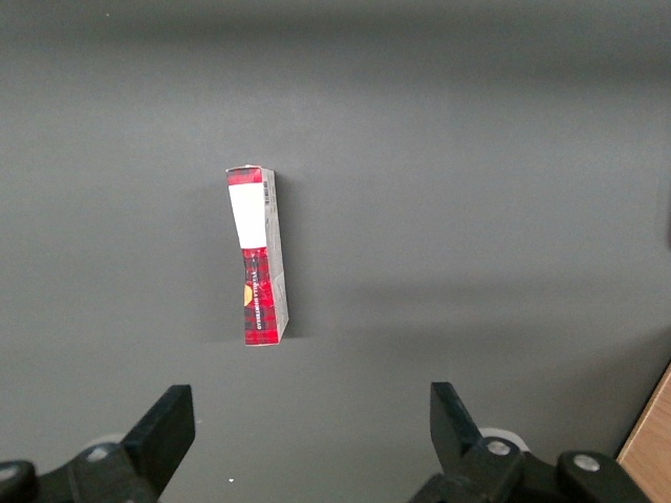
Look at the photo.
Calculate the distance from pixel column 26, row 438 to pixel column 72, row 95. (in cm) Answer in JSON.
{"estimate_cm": 49.9}
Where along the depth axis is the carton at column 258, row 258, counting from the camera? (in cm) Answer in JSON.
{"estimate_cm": 46.7}
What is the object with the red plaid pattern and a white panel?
It is a narrow cardboard box.
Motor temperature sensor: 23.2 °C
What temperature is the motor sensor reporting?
The motor sensor is reporting 23.2 °C.
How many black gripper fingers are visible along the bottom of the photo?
There are two black gripper fingers.
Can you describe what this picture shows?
A slim printed box lies on a plain grey surface, with black gripper parts at the bottom edge and a wooden-looking corner at the lower right.
